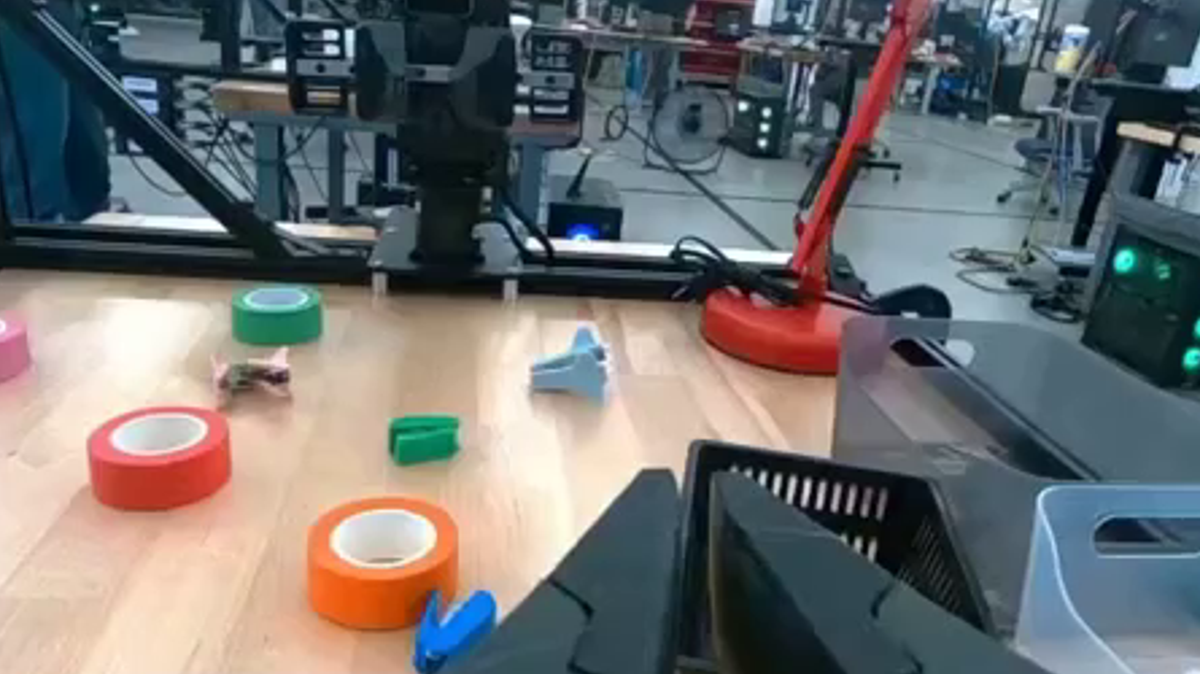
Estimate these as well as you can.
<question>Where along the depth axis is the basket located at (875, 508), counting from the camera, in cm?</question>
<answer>40 cm</answer>
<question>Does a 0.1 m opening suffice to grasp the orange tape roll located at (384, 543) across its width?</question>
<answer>yes</answer>
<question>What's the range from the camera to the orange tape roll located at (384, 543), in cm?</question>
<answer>38 cm</answer>
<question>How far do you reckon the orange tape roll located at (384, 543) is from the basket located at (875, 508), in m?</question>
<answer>0.22 m</answer>
